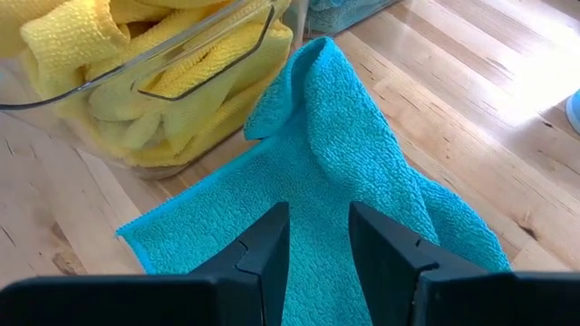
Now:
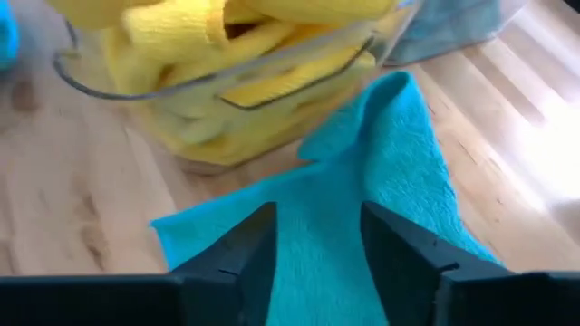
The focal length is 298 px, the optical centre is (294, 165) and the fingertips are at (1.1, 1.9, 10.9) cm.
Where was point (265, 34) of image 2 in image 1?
[169, 25]
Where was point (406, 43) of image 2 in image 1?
[331, 12]
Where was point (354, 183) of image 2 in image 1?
[303, 151]
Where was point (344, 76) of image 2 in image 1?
[264, 51]
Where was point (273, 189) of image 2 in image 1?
[230, 174]
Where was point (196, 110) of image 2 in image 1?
[121, 108]
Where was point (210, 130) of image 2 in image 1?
[148, 128]
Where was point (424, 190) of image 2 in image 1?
[367, 141]
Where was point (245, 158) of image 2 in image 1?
[198, 154]
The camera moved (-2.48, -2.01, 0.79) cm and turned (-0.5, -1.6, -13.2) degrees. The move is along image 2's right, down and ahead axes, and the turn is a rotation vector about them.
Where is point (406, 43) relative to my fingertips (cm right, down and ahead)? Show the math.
Match in image 1: (331, 12)
Lens distortion: small
With the camera's turn undone = (331, 12) rotated by (0.5, 1.6, 13.2) degrees = (374, 21)
Shift in x = 374 − 406 = -32 px
Pixels from centre = 374 − 294 = 80 px
Depth = (focal length × move right − pixels from centre × move ahead) / shift = (298 × (-2.48) − 80 × 0.79) / (-32) = (-739.04 − 63.2) / (-32) = -802.24 / (-32) = 25.1 cm
Right of the camera = (x − centre x) × depth / focal length = (406 − 294) × 25.1 / 298 = 9.4 cm
Down from the camera = (y − centre y) × depth / focal length = (43 − 165) × 25.1 / 298 = -10.3 cm
From the fingertips = (right, down, depth) − fingertips = (9.4, -10.3, 25.1) − (1.1, 1.9, 10.9) = (8.3, -12.2, 14.2) cm
Between the fingers? no
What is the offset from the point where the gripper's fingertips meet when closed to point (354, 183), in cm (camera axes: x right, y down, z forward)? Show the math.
Match in image 1: (303, 151)
Lens distortion: small
With the camera's turn undone = (303, 151) rotated by (0.5, 1.6, 13.2) degrees = (315, 152)
Shift in x = 315 − 354 = -39 px
Pixels from centre = 315 − 294 = 21 px
Depth = (focal length × move right − pixels from centre × move ahead) / shift = (298 × (-2.48) − 21 × 0.79) / (-39) = (-739.04 − 16.59) / (-39) = -755.63 / (-39) = 19.4 cm
Right of the camera = (x − centre x) × depth / focal length = (354 − 294) × 19.4 / 298 = 3.9 cm
Down from the camera = (y − centre y) × depth / focal length = (183 − 165) × 19.4 / 298 = 1.2 cm
From the fingertips = (right, down, depth) − fingertips = (3.9, 1.2, 19.4) − (1.1, 1.9, 10.9) = (2.8, -0.7, 8.5) cm
Between the fingers? no
